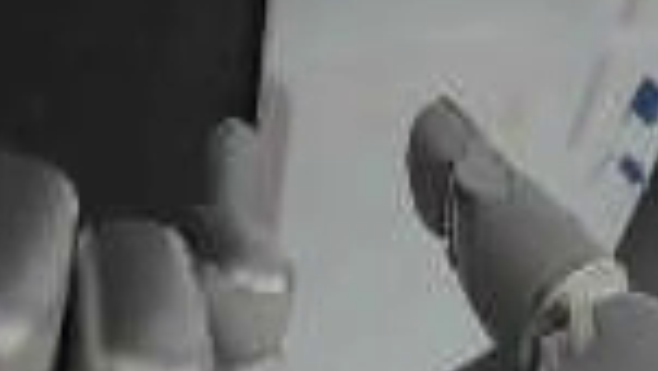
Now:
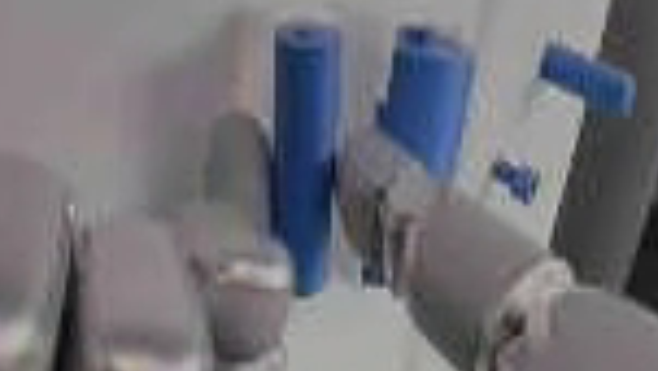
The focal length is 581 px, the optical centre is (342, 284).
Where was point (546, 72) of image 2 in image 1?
out of view
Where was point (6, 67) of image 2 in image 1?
out of view
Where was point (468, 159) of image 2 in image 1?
out of view
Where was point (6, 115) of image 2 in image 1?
out of view
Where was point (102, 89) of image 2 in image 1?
out of view
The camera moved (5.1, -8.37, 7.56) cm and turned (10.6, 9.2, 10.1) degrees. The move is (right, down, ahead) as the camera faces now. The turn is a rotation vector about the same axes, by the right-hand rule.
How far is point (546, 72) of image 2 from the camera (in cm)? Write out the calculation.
Same point in image 1: out of view, so can't triangulate
Estimated depth ≈ 25.6 cm
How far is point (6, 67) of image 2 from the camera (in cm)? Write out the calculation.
Same point in image 1: out of view, so can't triangulate
Estimated depth ≈ 10.0 cm
